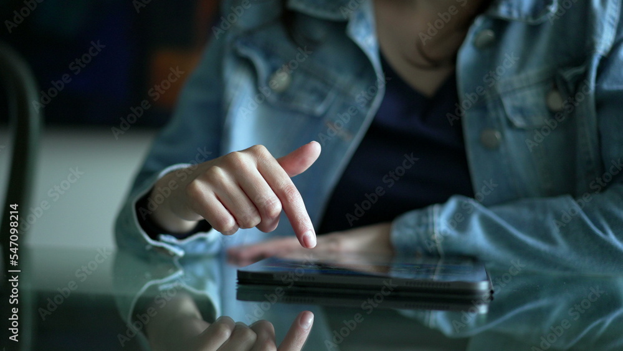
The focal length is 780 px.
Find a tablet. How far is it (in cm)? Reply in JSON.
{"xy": [367, 280], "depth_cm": 69.7}
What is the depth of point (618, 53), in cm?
94.5
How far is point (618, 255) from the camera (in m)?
0.85
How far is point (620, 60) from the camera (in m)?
0.94
